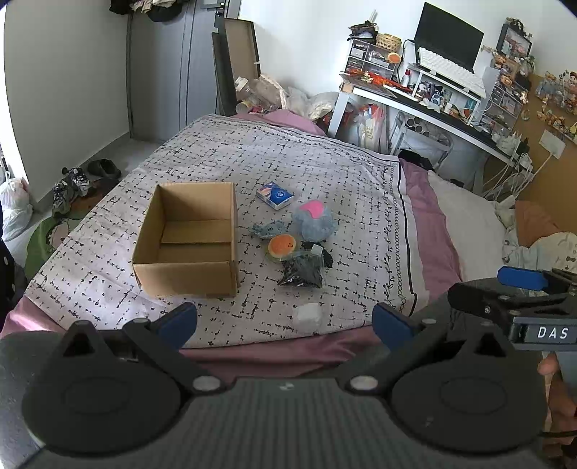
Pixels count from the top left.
Comparing the spot at (260, 185) and the spot at (68, 323), the more distant object is the spot at (260, 185).
From the spot at (225, 160) to the spot at (68, 323) it is 581 mm.
The spot at (130, 132) sits deeper in the scene than the spot at (287, 118), by 619 mm.
The spot at (290, 71) sits 1219 mm from the camera.
The distance from the camera to the spot at (302, 64) is 1182 mm.
The direct distance between the spot at (260, 185) and the spot at (130, 132) works out to 1602 mm.
